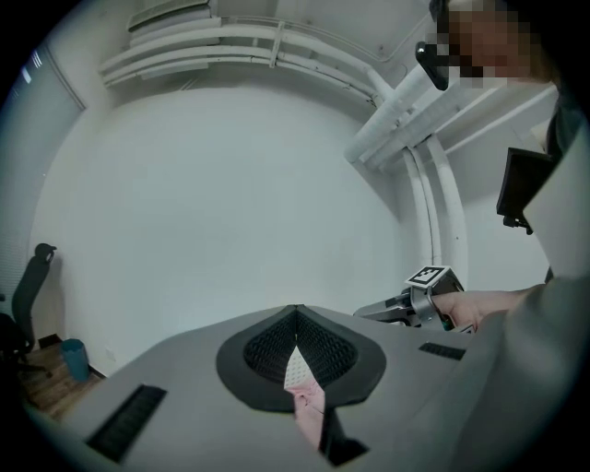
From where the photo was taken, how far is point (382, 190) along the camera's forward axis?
978mm

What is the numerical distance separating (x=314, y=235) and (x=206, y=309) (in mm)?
677

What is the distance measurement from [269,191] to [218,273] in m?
0.500

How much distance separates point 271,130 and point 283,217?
2.074 feet

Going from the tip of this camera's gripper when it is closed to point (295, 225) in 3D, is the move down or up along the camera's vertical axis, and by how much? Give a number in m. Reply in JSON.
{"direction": "up", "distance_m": 0.115}

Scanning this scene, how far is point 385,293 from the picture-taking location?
846 millimetres

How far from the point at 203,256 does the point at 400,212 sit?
1421 millimetres

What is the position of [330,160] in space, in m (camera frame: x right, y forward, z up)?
(0.240, 0.880, 0.528)

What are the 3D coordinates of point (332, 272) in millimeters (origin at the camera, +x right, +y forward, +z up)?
(205, 754, -200)

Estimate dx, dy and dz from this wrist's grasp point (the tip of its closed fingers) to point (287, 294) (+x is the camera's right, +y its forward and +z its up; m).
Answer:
(-0.052, 0.563, -0.239)

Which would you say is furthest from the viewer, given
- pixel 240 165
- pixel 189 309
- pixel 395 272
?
pixel 395 272

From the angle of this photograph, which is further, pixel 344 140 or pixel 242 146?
pixel 344 140

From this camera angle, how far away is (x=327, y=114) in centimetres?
97.8

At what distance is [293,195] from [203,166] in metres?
0.554

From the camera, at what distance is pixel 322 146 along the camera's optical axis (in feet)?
2.907

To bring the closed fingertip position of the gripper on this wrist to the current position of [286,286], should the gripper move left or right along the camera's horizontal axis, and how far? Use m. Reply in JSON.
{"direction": "left", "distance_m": 0.057}

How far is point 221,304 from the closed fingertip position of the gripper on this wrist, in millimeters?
658

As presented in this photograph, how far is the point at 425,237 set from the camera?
0.619 meters

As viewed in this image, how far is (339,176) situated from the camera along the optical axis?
0.875 metres

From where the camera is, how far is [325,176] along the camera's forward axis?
0.844 m

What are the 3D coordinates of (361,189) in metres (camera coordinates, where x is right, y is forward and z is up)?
(0.472, 0.913, 0.340)

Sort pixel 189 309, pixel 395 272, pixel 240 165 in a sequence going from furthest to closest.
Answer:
1. pixel 395 272
2. pixel 240 165
3. pixel 189 309

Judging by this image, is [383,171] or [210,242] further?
[383,171]

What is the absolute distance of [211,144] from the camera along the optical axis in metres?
0.689

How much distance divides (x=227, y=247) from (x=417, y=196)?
1.118 m

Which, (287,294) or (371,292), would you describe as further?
(371,292)

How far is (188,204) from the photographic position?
61.3cm
